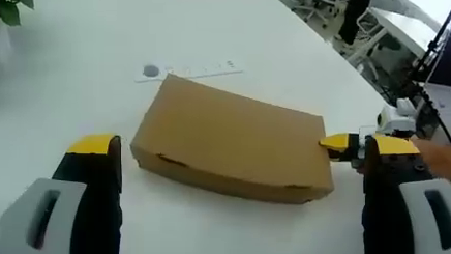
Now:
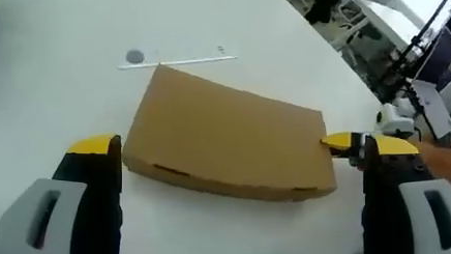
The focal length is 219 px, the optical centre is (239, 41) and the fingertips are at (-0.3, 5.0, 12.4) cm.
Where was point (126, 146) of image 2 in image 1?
[134, 140]
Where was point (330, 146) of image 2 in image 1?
[328, 148]
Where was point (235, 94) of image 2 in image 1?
[238, 100]
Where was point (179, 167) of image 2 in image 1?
[180, 159]
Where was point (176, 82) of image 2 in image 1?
[183, 89]
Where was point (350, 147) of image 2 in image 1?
[347, 148]
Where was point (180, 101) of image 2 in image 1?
[184, 104]
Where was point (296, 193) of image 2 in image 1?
[292, 190]
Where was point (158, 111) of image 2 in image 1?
[166, 113]
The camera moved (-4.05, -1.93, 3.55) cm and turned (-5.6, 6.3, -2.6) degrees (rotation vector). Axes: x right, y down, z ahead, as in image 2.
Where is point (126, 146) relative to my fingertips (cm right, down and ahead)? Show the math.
Same point in image 1: (134, 140)
Lens distortion: too large to triangulate
Depth by eye ≈ 20.4 cm
Right of the camera ≈ -12.8 cm
Down from the camera ≈ 11.9 cm
Offset = (right, down, depth) - fingertips = (-12.8, 11.9, 20.4) - (-0.3, 5.0, 12.4) = (-12.5, 6.9, 8.0) cm
If I closed now, would that point be between the fingertips? no
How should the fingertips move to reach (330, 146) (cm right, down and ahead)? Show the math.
Same point in image 1: (328, 148)
Lens distortion: significant, but it mostly cancels in the depth
Without the rotation = (328, 148) rotated by (5.6, -6.3, 2.6) degrees = (294, 122)
Parallax in x = 294 - 330 = -36 px
Pixels from centre = 294 - 239 = 55 px
Depth = (focal length * move right - pixels from centre * move ahead) / parallax = (219 * (-4.05) - 55 * 3.55) / (-36) = (-886.95 - 195.25) / (-36) = -1082.2 / (-36) = 30.1 cm
Right of the camera ≈ 14.6 cm
Down from the camera ≈ 16.9 cm
Offset = (right, down, depth) - fingertips = (14.6, 16.9, 30.1) - (-0.3, 5.0, 12.4) = (14.9, 11.9, 17.7) cm
If I closed now, would that point be between the fingertips? no
